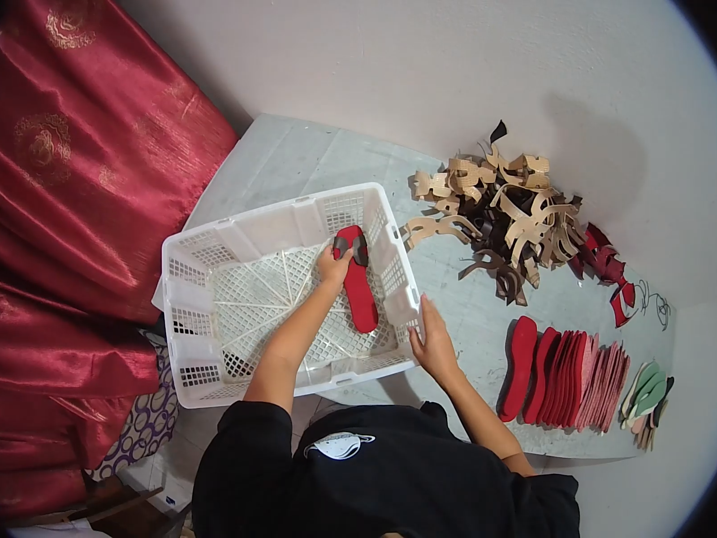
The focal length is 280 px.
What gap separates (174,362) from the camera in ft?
1.344

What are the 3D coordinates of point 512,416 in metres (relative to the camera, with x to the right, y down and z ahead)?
(0.385, 0.359, 0.535)

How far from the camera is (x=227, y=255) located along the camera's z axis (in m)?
0.605

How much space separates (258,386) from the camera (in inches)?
12.10

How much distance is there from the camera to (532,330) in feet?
1.874

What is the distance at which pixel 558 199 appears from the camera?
0.603 m

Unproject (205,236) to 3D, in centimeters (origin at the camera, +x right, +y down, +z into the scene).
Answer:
(-31.5, -6.8, 50.8)

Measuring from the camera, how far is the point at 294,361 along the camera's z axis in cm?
38.4

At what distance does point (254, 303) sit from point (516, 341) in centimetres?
62.8

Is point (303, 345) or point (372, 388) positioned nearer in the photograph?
point (303, 345)

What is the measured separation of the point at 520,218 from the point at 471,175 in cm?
15.4

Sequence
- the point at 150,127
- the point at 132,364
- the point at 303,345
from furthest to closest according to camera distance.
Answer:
the point at 132,364, the point at 150,127, the point at 303,345

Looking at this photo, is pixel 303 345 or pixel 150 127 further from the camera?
pixel 150 127

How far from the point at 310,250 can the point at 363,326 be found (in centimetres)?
21.8

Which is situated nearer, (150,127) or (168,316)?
(168,316)

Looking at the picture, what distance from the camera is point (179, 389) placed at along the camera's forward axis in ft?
1.306

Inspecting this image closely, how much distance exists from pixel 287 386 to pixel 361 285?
0.985 ft

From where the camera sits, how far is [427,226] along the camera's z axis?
650mm

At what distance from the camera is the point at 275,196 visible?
26.99 inches

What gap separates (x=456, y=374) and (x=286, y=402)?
25.7cm

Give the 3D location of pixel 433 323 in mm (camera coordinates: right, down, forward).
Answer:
(121, 87, 428)

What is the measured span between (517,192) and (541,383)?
0.478 meters

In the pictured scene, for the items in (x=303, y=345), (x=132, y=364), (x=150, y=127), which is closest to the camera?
(x=303, y=345)
